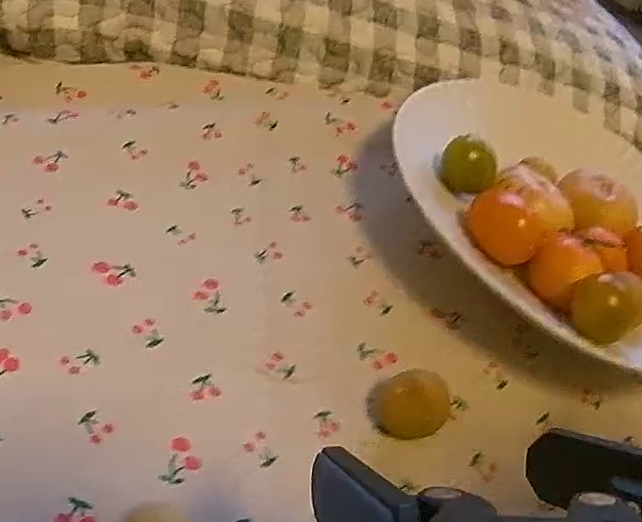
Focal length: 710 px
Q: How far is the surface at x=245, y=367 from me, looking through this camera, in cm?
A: 27.2
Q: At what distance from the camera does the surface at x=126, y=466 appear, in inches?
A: 8.9
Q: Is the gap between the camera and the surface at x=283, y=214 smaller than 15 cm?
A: no
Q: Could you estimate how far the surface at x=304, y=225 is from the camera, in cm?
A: 34.0
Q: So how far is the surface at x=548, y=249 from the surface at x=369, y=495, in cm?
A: 22.3
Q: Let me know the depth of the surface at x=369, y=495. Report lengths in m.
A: 0.119
